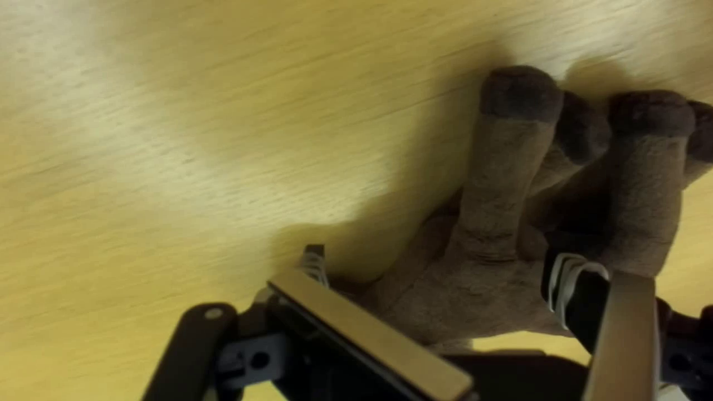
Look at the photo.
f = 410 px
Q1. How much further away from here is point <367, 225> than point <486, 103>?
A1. About 6.2 cm.

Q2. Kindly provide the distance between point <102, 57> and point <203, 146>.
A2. About 4.9 cm.

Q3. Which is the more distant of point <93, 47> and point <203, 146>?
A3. Point <203, 146>.

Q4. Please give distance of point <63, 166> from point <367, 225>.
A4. About 14.3 cm.

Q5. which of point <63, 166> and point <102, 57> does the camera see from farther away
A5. Point <63, 166>.

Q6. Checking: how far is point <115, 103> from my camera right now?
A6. About 16.9 cm.

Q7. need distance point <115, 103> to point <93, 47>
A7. About 2.3 cm.

